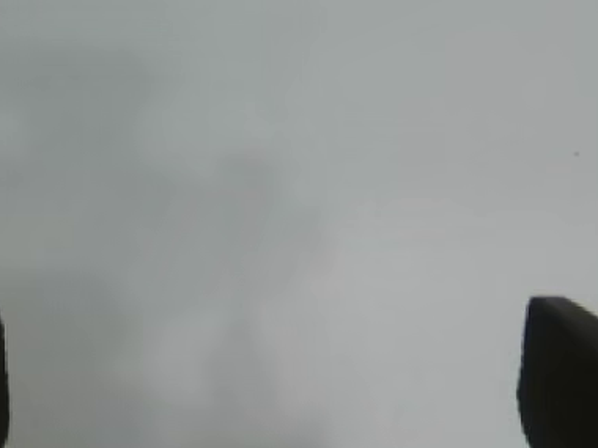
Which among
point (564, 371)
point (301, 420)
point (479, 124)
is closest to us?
point (564, 371)

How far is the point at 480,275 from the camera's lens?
363 mm

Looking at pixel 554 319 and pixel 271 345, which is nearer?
pixel 554 319

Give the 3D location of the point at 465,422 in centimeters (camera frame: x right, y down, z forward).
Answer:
(6.7, 8.0, 33.7)

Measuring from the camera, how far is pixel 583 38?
41.9cm

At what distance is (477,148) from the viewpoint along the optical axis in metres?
0.39

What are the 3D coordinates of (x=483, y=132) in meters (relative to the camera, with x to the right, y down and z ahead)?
(0.091, -0.045, 0.394)

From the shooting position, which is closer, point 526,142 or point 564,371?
point 564,371

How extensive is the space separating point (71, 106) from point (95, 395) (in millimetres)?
149

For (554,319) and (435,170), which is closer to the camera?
(554,319)

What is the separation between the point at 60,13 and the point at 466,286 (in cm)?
25.9

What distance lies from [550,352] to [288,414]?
0.23m

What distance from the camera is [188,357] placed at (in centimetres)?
34.5

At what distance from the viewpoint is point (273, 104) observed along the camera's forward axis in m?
0.40

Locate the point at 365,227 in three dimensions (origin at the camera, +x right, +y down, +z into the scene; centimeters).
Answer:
(3.1, 0.1, 37.2)

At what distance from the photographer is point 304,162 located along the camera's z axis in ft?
1.26

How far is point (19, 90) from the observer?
40.1 centimetres

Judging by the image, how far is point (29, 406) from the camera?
0.34 metres

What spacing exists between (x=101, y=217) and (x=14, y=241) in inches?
1.63

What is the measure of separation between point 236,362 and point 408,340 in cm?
7.4

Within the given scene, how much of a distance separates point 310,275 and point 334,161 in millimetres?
61

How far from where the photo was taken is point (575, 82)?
1.335 ft

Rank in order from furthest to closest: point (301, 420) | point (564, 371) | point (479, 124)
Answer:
point (479, 124) → point (301, 420) → point (564, 371)
